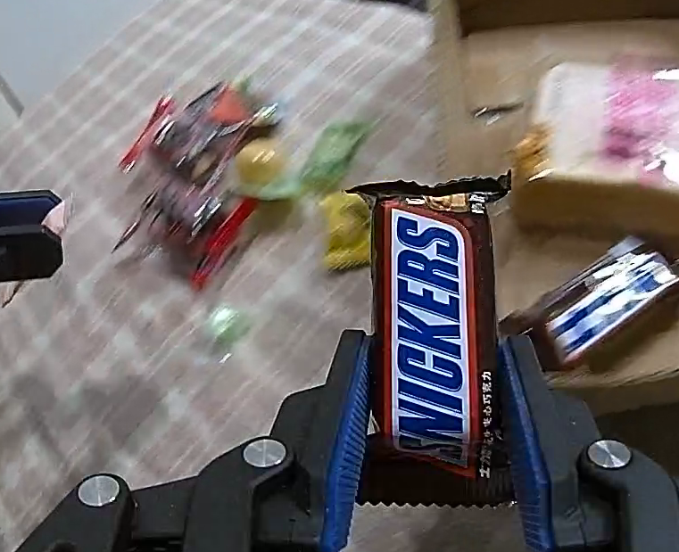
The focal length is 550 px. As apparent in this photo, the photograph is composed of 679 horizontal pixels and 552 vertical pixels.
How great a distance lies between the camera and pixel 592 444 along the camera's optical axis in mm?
76

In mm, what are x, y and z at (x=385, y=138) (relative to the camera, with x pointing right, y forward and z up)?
(24, 284, 73)

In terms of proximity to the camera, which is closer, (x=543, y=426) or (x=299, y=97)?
(x=543, y=426)

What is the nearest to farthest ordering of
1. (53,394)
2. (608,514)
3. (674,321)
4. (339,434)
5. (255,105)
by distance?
(608,514)
(339,434)
(674,321)
(53,394)
(255,105)

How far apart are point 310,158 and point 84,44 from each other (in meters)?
0.329

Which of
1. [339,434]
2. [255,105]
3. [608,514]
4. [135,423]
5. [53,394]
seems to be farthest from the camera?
[255,105]

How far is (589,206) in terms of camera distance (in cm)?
19.9

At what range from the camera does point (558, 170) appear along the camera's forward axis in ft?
0.640

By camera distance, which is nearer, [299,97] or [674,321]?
[674,321]

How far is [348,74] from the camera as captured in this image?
0.322m

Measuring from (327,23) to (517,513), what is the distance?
32.7 cm

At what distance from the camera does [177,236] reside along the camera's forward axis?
0.253 metres

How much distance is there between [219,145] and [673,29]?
28.2cm

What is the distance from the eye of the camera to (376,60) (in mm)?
323

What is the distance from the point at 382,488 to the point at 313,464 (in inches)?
1.23

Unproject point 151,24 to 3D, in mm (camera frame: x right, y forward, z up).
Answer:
(-178, 441, 218)

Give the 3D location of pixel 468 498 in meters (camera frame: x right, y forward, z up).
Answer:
(0.024, 0.103, -0.046)

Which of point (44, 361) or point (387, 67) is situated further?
point (387, 67)

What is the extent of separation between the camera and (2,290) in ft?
0.999

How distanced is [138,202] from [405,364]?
9.83 inches

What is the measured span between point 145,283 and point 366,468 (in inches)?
7.93

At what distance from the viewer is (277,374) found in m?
0.228

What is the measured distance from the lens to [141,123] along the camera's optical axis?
35.5cm
